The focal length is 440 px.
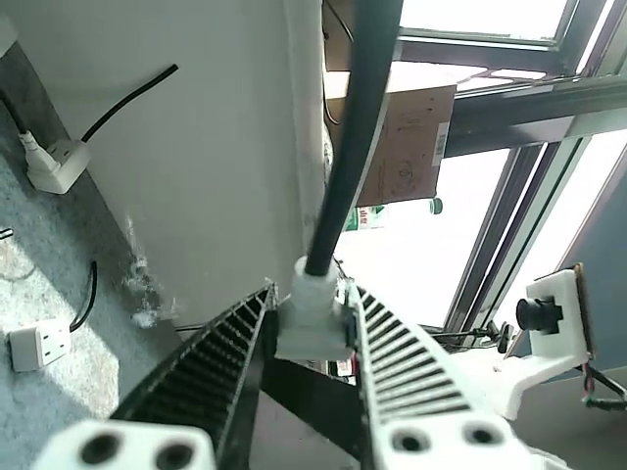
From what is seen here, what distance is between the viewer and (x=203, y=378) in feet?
0.302

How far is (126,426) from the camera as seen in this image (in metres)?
0.074

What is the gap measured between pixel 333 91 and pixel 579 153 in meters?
0.647

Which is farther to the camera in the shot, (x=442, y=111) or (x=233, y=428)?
(x=442, y=111)

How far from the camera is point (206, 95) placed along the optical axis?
0.447 m

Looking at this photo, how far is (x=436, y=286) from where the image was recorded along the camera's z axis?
1.335 m

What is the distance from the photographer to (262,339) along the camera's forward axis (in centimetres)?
11.1

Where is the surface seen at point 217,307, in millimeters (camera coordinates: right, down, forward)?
(-160, 121, 732)

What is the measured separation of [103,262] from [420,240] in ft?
2.761

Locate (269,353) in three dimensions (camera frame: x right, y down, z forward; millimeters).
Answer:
(-12, 32, 118)

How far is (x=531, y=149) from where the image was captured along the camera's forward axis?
902 millimetres

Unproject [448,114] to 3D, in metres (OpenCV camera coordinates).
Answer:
(0.173, -0.155, 0.571)

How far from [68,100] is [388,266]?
947 millimetres

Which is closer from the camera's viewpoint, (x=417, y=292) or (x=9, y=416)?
(x=9, y=416)

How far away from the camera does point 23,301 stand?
0.331m

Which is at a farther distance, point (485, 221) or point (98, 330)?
point (485, 221)

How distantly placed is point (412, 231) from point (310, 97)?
29.39 inches

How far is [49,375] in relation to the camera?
1.145ft

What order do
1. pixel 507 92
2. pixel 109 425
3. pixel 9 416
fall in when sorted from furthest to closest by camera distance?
pixel 507 92
pixel 9 416
pixel 109 425

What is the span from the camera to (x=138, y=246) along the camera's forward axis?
0.596 meters

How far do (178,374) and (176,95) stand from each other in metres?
0.404

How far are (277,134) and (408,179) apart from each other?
0.751ft

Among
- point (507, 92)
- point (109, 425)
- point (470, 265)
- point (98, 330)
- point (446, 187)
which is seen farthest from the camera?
point (470, 265)
